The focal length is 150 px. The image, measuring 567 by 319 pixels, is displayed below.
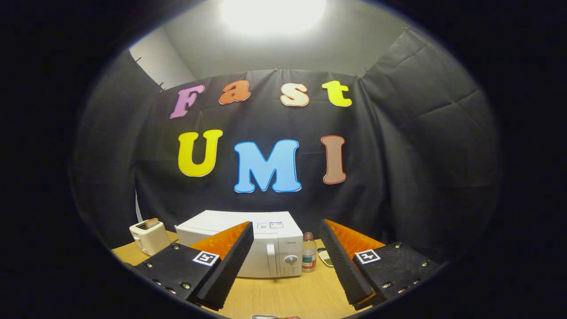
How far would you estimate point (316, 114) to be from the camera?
0.80 m

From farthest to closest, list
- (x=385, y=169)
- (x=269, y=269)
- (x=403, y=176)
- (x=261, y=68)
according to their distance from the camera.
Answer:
(x=261, y=68)
(x=385, y=169)
(x=403, y=176)
(x=269, y=269)

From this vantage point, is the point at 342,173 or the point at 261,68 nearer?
the point at 342,173

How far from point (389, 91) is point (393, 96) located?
0.189 feet

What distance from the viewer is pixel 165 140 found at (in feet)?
2.44

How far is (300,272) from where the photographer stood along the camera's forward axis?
0.34 m

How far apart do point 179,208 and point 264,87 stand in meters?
1.03

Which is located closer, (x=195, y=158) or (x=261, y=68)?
(x=195, y=158)

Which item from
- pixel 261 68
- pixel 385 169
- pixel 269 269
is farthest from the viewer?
pixel 261 68

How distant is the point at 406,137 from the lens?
1.727 feet

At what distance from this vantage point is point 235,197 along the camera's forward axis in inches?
27.49

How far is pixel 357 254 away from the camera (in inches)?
2.65

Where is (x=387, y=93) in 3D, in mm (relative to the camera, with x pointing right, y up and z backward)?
(596, 488, -598)

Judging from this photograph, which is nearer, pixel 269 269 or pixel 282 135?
pixel 269 269

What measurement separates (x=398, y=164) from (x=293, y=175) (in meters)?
0.55

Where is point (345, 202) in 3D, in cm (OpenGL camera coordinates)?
(31.5, -22.8, -71.3)

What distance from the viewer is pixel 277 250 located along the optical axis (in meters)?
0.33

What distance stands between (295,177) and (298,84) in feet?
2.34

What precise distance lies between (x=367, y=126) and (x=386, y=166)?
0.973ft

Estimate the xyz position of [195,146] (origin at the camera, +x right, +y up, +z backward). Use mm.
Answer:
(-547, 126, -741)

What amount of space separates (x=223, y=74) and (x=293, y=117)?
2.849ft

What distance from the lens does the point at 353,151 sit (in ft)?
2.51

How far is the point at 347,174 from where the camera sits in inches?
29.27
